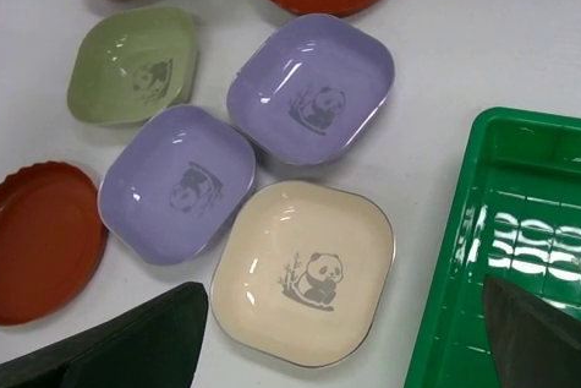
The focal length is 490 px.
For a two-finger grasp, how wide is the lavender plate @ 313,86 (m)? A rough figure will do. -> 0.13 metres or so.
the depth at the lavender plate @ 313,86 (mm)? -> It's roughly 481 millimetres from the lens.
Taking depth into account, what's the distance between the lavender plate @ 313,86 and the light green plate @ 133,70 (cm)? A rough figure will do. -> It's about 22 centimetres.
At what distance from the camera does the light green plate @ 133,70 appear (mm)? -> About 543 millimetres.
